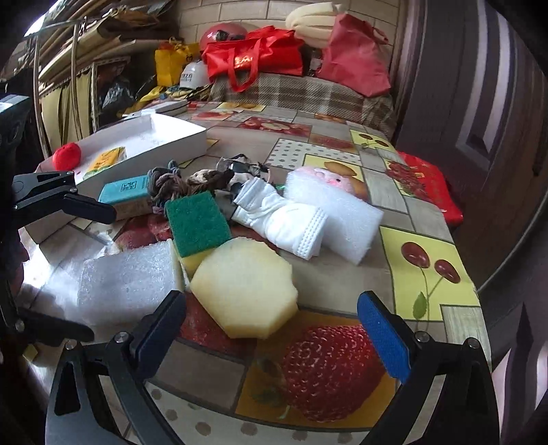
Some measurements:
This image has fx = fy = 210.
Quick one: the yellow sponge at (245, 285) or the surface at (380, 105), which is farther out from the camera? surface at (380, 105)
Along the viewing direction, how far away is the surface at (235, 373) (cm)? 10.6
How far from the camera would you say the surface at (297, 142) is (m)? 0.378
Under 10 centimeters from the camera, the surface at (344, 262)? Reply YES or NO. NO
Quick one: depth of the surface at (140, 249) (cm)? 14.0
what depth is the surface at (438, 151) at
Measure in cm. 56.7
